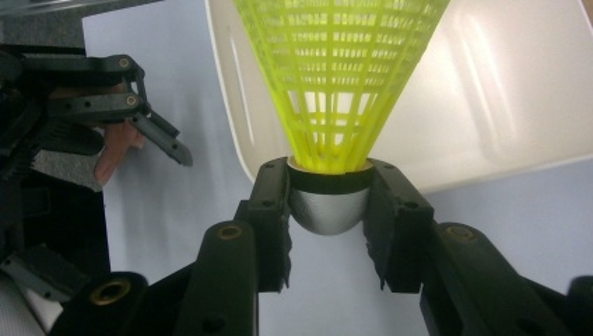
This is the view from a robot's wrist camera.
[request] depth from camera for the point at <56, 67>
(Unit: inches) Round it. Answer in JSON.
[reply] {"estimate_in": 7}
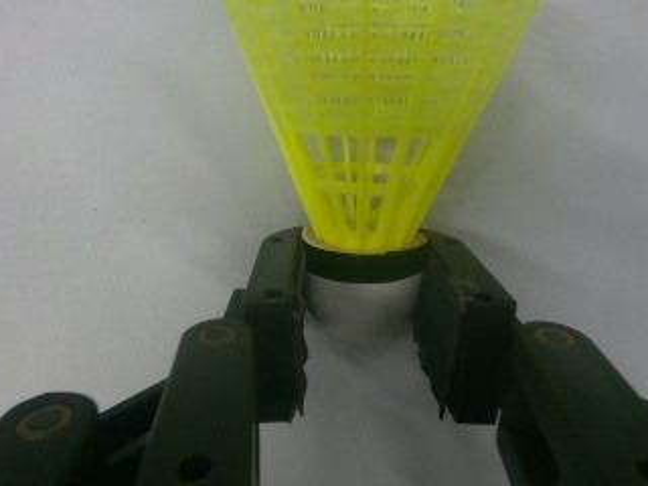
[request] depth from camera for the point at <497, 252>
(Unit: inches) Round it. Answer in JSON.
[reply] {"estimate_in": 4}
